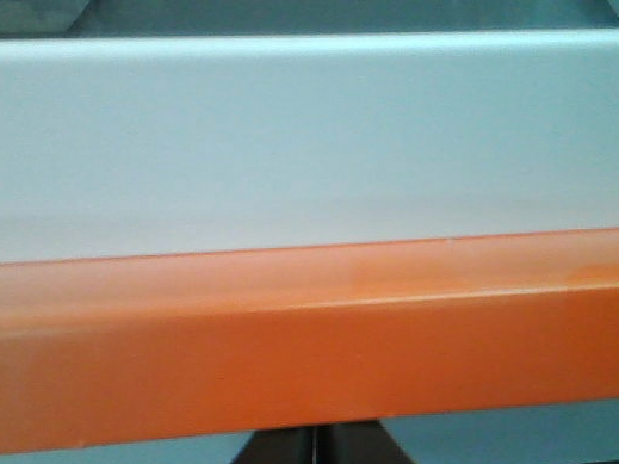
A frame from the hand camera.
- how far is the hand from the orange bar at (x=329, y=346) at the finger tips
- 4 centimeters
